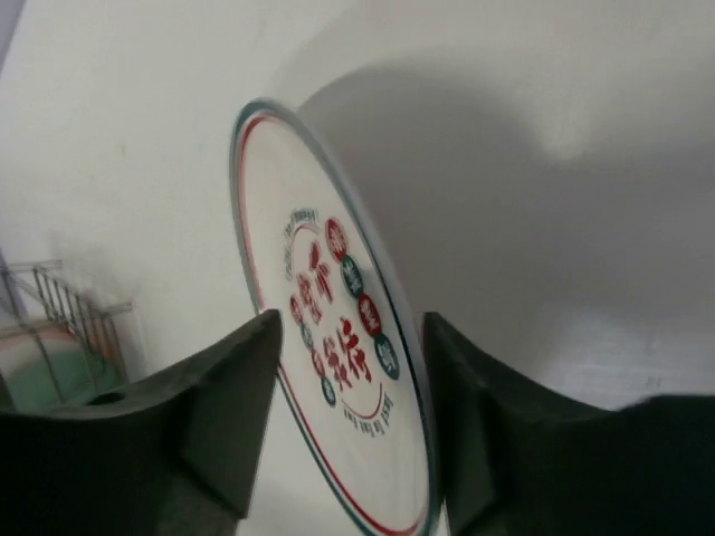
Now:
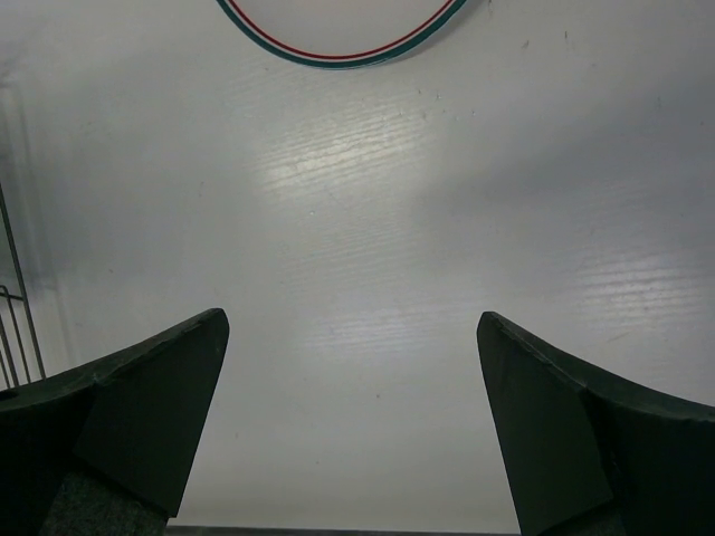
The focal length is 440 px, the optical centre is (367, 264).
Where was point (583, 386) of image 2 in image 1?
on the gripper
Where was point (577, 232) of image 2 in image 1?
out of view
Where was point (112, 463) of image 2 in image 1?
on the gripper
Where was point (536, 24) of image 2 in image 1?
hidden
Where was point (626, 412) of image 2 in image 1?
on the gripper
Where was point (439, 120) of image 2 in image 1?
hidden
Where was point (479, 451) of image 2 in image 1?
out of view
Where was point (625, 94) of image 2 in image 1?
out of view
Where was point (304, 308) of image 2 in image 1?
out of view
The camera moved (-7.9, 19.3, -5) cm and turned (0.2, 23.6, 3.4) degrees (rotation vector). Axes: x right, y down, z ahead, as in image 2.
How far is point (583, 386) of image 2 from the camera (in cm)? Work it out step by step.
Same point in image 1: it moves with the camera, so can't triangulate
Depth ≈ 8.3 cm
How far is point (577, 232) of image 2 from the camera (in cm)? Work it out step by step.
Same point in image 1: out of view, so can't triangulate
Depth ≈ 25.5 cm
